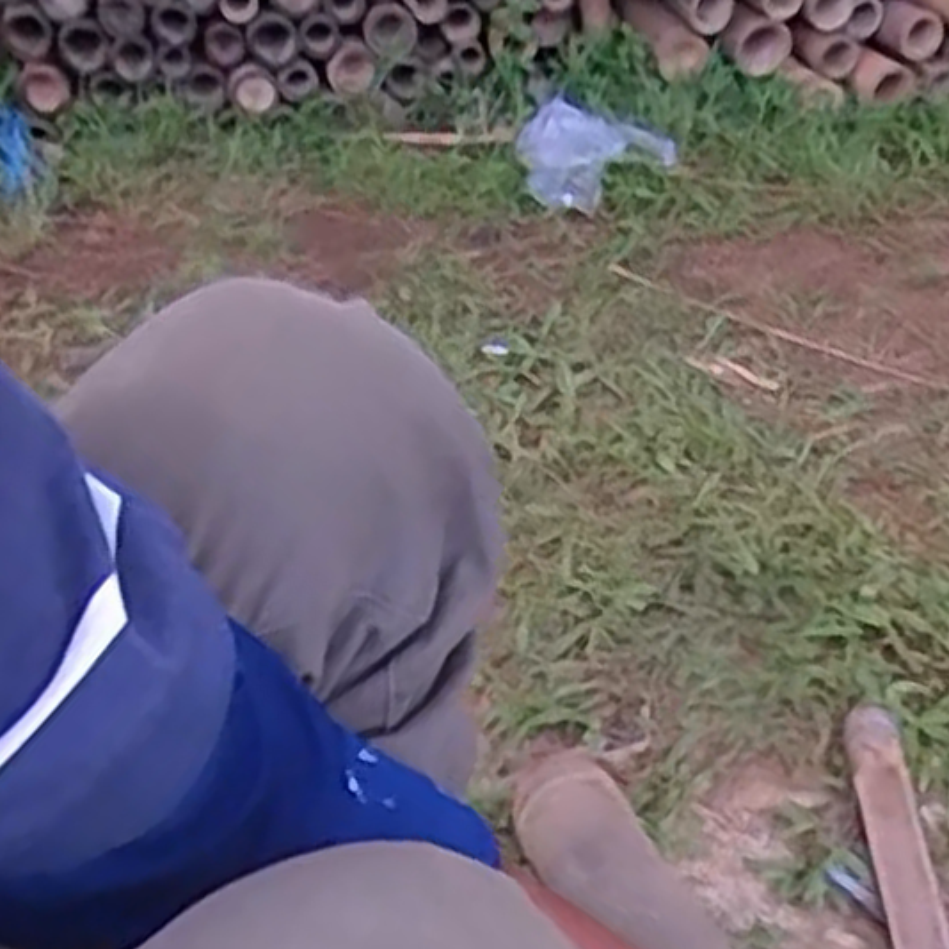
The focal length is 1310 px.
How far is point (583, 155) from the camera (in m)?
1.57
